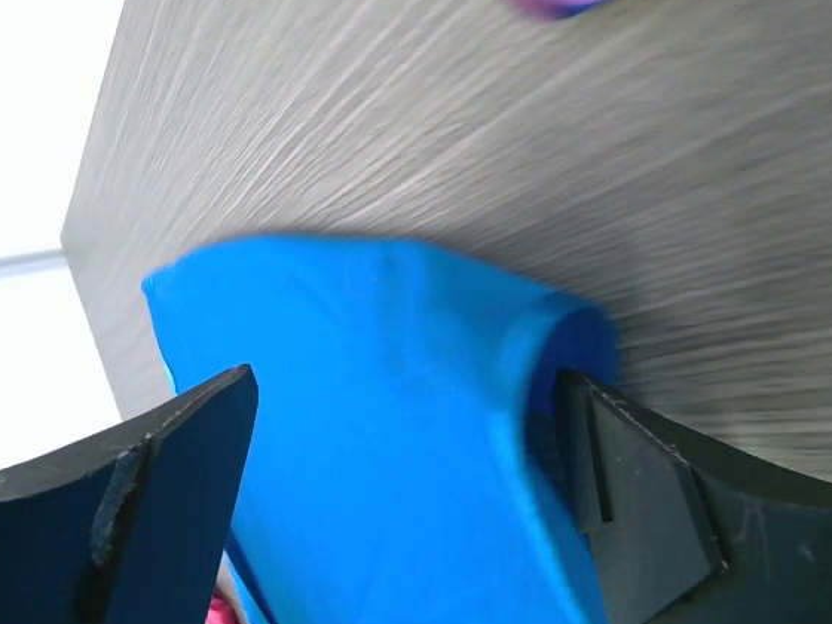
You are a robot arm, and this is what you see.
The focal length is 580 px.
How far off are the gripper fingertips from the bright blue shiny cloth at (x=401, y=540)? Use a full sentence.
Right now, the bright blue shiny cloth at (x=401, y=540) is 149 millimetres from the gripper tips.

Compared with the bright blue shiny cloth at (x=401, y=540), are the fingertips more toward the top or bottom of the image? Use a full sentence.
The fingertips are nearer the top of the image than the bright blue shiny cloth at (x=401, y=540).

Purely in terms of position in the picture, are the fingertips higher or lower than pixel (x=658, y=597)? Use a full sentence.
The fingertips are higher in the picture.

